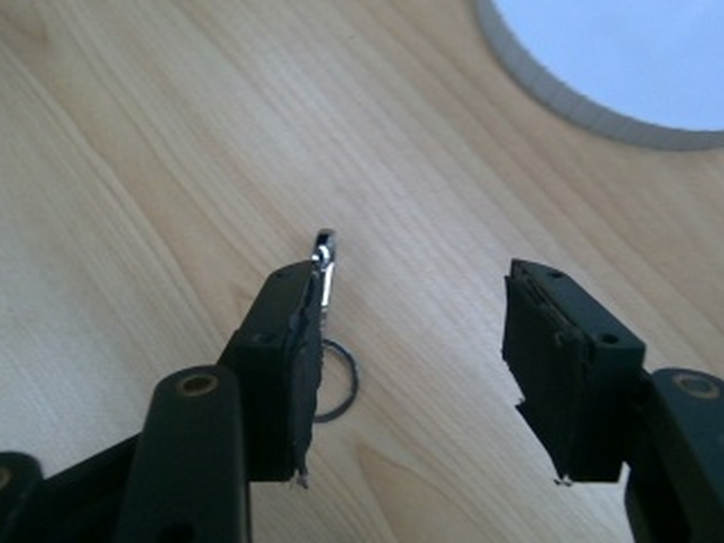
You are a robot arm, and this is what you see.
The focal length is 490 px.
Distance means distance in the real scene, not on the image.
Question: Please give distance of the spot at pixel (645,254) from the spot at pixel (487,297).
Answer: 2.7 inches

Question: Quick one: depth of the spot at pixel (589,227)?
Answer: 7.7 inches

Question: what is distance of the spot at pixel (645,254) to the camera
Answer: 7.6 inches

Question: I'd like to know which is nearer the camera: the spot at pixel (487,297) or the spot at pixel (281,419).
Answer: the spot at pixel (281,419)

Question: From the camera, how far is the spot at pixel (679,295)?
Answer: 7.5 inches

